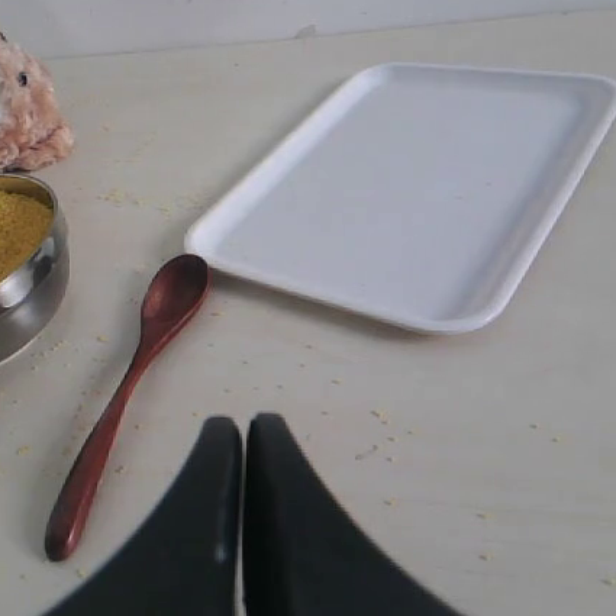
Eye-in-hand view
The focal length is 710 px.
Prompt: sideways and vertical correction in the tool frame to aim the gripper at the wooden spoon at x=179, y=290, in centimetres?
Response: left: 3.6 centimetres and down: 7.9 centimetres

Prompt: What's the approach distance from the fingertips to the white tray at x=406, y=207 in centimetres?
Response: 31.6 centimetres

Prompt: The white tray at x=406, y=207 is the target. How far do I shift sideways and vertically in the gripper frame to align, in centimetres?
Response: right: 10.0 centimetres and down: 4.1 centimetres

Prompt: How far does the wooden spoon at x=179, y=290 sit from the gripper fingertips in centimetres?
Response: 29.1 centimetres

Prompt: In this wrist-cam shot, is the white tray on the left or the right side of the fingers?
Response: right

